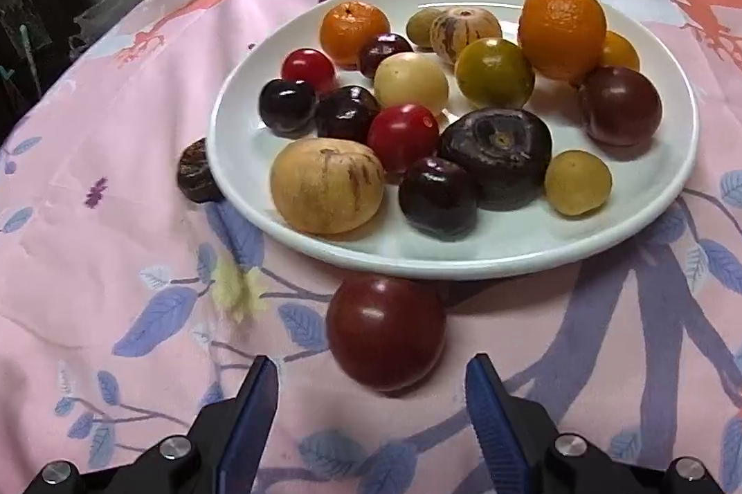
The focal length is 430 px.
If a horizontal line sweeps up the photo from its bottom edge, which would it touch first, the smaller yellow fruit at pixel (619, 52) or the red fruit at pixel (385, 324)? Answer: The red fruit
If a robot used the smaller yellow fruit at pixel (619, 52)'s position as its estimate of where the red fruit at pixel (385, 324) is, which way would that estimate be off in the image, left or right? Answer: Right
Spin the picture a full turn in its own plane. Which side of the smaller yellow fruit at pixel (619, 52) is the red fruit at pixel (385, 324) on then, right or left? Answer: Left
